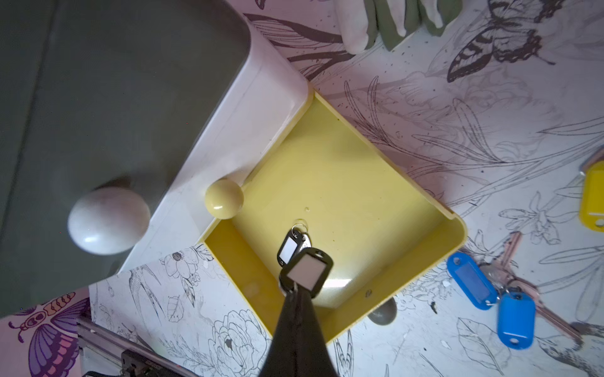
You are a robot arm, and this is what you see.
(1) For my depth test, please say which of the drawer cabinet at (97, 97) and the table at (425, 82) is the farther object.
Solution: The table.
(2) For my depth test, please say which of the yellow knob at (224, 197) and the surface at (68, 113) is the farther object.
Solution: The yellow knob at (224, 197).
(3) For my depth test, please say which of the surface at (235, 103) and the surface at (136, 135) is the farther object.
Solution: The surface at (235, 103).
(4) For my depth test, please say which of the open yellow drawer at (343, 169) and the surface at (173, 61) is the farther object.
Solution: The open yellow drawer at (343, 169).
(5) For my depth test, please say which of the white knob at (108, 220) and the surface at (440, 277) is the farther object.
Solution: The surface at (440, 277).
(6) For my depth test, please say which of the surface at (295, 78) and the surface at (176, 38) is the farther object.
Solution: The surface at (295, 78).
